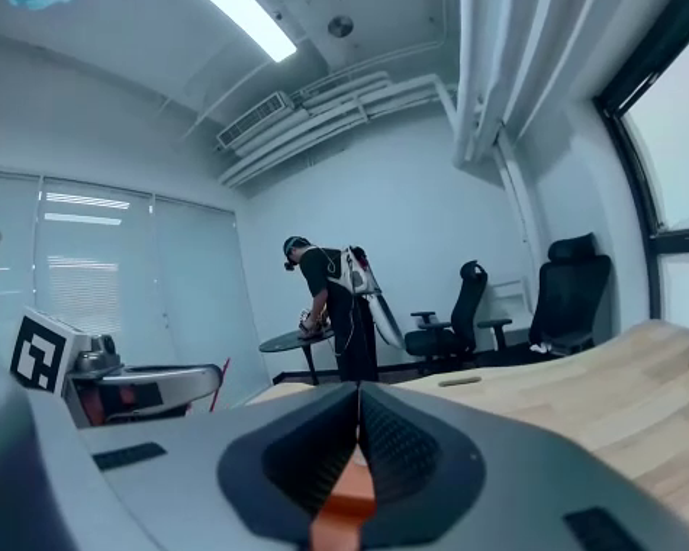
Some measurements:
Is the point at (197, 197) nearer the camera than the point at (254, 331) is?
Answer:
yes
Is the point at (261, 184) nearer the camera than the point at (392, 210) is?
Answer:
no
Estimate depth: the point at (335, 145).
Answer:
242 cm
At what distance from the camera does the point at (258, 377) appear?
Answer:
252 cm
